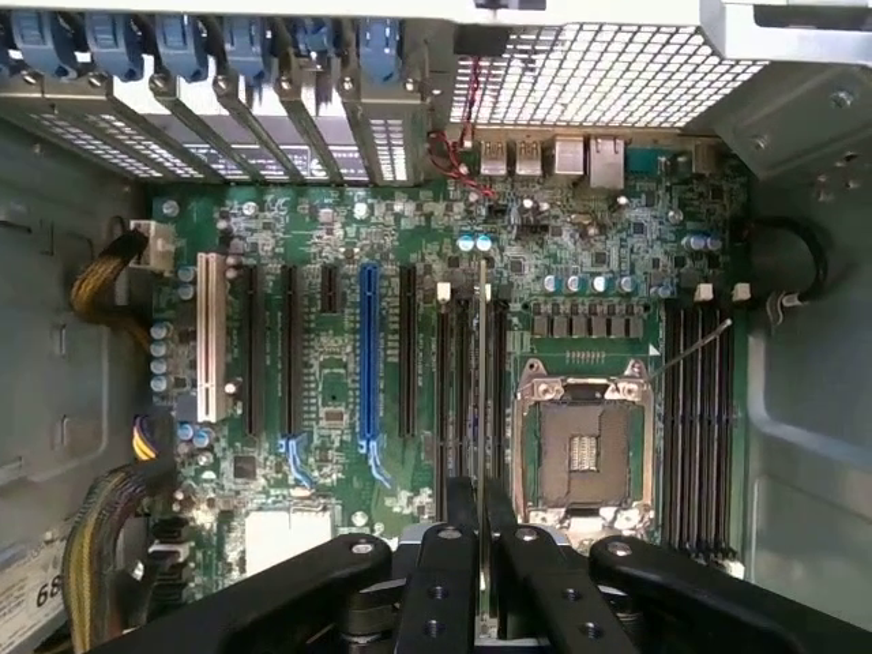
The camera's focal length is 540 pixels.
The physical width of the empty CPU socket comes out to 4.6 cm.
